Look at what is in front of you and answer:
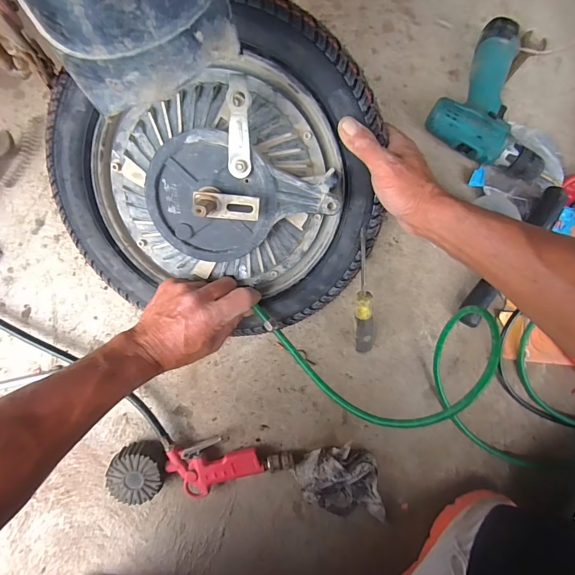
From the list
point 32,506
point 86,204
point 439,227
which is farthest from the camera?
point 32,506

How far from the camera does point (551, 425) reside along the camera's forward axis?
562mm

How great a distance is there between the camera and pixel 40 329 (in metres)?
0.50

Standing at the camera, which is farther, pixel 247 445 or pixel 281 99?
pixel 247 445

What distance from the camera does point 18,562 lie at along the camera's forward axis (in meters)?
0.50

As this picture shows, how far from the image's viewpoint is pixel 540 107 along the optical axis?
588mm

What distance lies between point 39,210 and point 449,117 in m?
0.58

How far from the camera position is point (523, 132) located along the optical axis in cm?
57.2

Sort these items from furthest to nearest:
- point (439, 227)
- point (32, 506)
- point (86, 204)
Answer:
1. point (32, 506)
2. point (86, 204)
3. point (439, 227)

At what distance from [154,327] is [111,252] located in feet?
0.36

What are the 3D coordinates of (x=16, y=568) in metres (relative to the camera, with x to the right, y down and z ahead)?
(-0.369, 0.383, 0.501)

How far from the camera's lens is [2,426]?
270 millimetres

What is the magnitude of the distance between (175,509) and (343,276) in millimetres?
399

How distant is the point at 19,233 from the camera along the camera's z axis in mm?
499

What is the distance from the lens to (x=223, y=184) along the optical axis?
0.35 meters

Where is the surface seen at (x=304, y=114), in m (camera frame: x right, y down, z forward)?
(0.018, -0.177, 0.377)

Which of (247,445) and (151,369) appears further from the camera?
(247,445)

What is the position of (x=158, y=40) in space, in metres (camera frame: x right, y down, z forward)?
(-0.070, -0.134, 0.204)

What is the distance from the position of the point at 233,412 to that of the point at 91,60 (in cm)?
43.1

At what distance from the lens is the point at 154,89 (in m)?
0.22

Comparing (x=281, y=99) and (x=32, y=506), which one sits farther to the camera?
(x=32, y=506)

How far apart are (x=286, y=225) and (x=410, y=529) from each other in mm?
475
